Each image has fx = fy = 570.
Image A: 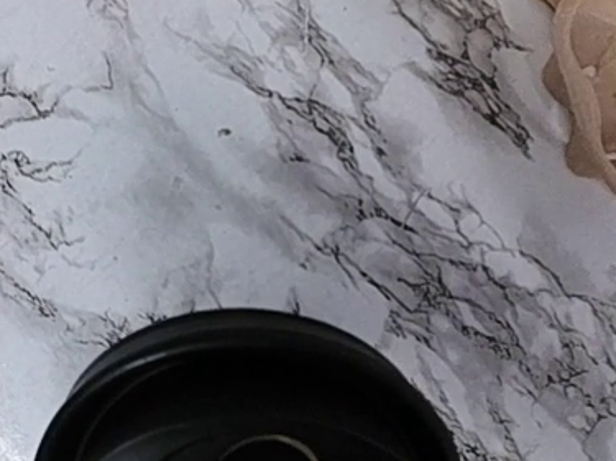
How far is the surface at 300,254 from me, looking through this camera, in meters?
0.228

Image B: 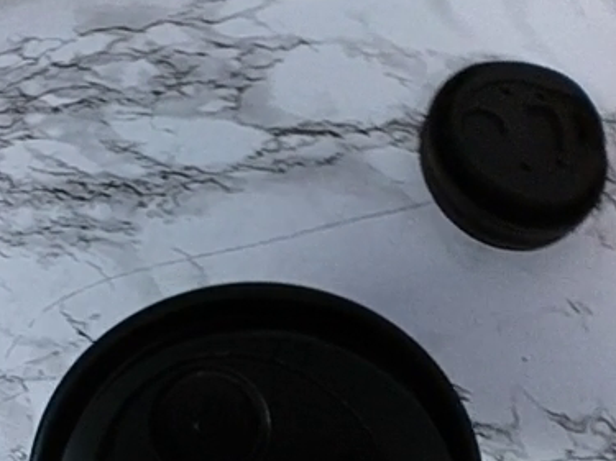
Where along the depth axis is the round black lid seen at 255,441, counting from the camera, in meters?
0.087

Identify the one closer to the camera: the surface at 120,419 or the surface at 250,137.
surface at 120,419

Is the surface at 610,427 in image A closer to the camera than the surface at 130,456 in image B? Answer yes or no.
no

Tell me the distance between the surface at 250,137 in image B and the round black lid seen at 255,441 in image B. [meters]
0.190

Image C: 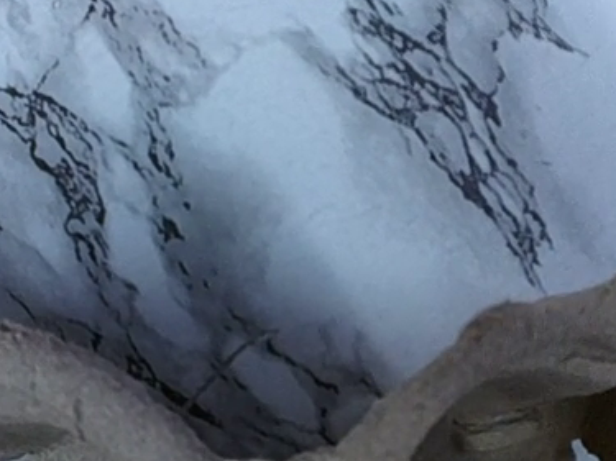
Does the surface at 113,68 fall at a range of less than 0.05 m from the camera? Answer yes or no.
no

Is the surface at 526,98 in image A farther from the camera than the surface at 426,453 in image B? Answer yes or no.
yes

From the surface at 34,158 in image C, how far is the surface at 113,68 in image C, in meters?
0.023

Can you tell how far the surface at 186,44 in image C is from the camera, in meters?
0.104

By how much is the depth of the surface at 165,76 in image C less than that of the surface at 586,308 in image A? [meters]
0.154

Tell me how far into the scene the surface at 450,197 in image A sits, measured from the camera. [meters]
0.246

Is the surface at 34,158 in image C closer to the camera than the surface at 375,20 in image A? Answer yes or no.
yes

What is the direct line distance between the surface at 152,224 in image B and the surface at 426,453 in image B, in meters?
0.189

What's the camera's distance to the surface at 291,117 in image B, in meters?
0.262

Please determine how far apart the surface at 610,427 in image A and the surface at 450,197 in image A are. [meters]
0.148

